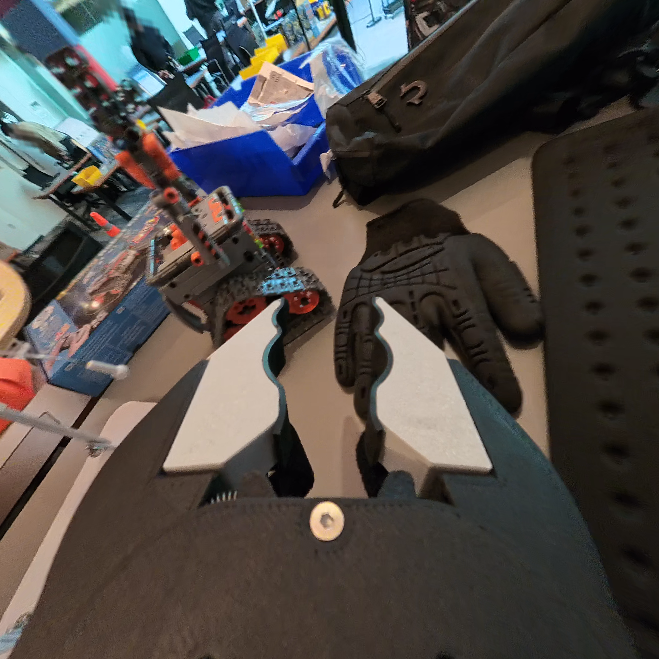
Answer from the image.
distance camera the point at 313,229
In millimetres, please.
approximately 371 millimetres
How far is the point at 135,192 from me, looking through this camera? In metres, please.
approximately 4.901 metres
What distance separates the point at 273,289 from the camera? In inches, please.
approximately 9.4 inches
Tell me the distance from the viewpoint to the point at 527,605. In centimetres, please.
approximately 4.0 centimetres
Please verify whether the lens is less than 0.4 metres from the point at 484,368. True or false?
true
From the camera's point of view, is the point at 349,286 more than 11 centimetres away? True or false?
true
